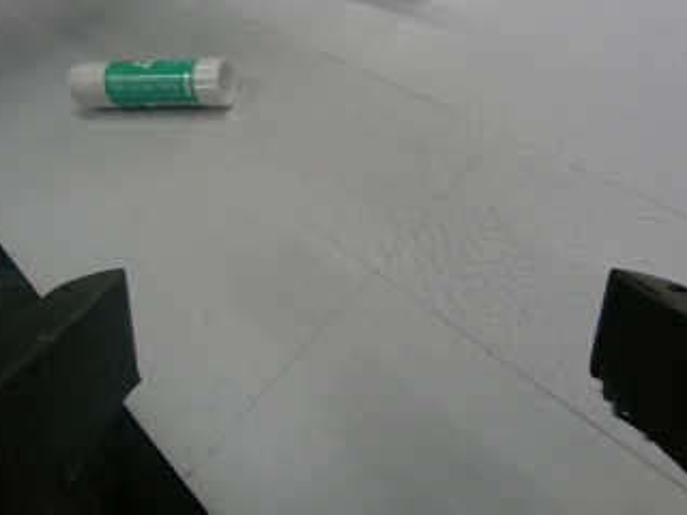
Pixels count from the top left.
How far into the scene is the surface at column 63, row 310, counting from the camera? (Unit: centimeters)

~7.0 centimeters

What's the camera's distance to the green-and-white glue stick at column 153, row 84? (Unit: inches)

~9.8 inches

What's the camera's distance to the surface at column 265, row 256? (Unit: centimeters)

~20.9 centimeters

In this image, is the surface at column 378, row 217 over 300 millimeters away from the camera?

no

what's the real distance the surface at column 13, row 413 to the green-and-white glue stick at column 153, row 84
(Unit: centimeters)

~23.4 centimeters

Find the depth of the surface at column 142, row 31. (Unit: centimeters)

~31.4 centimeters

